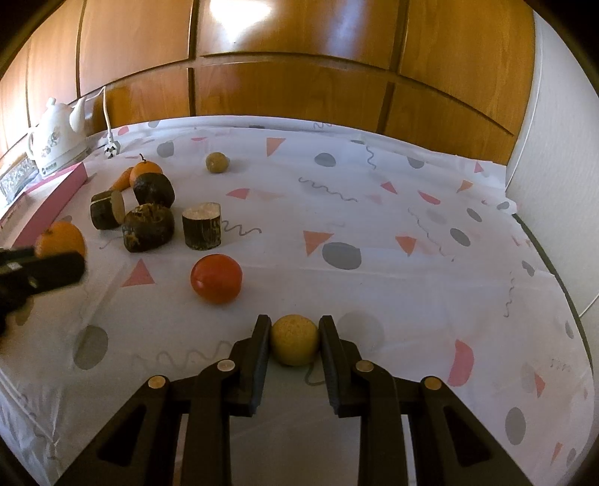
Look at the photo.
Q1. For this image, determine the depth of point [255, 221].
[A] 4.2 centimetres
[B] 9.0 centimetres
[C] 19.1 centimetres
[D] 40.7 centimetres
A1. [C]

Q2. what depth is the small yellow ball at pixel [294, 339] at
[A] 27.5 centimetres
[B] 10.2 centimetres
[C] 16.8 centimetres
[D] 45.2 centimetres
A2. [B]

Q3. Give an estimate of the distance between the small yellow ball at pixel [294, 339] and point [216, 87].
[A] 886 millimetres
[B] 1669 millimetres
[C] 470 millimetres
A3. [C]

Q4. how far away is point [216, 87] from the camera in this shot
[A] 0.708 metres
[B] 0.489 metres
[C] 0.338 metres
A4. [C]

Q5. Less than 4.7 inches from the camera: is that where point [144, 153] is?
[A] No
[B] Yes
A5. [A]

